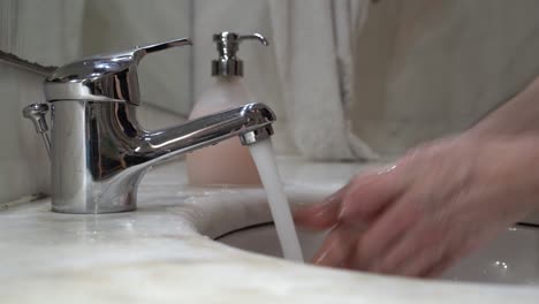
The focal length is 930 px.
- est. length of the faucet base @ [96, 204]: 5.7 centimetres
